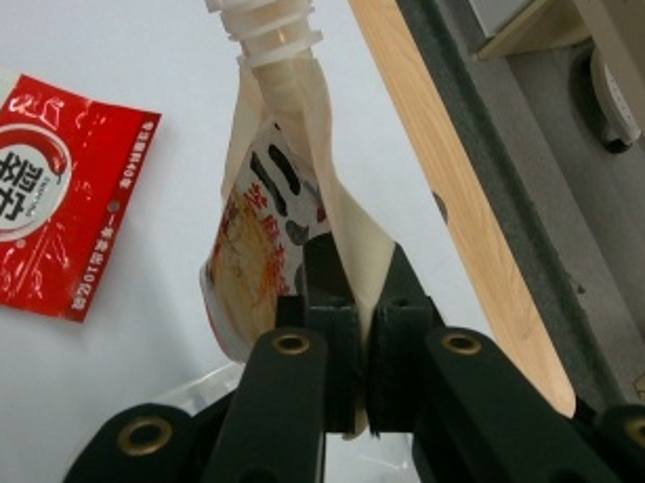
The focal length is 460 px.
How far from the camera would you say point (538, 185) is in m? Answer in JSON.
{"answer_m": 1.47}
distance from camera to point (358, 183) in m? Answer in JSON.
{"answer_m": 0.41}
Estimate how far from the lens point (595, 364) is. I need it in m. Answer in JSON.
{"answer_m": 1.36}
